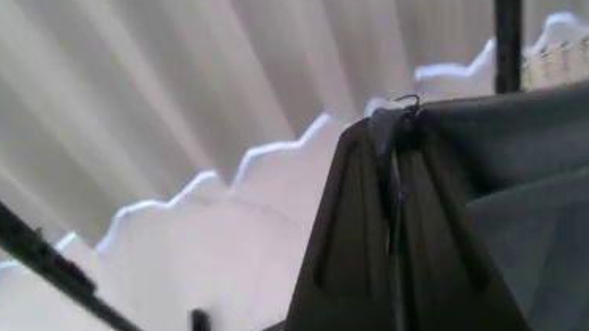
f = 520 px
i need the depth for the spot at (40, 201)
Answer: Its depth is about 4.4 feet.
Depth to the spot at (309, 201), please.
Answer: 4.5 feet.
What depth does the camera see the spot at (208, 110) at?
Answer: About 4.5 feet from the camera.
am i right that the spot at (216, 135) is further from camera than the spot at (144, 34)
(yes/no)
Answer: yes
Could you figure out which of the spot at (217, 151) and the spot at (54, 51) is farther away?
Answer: The spot at (217, 151) is farther.
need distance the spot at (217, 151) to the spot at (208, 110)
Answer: Roughly 0.4 feet in a straight line.
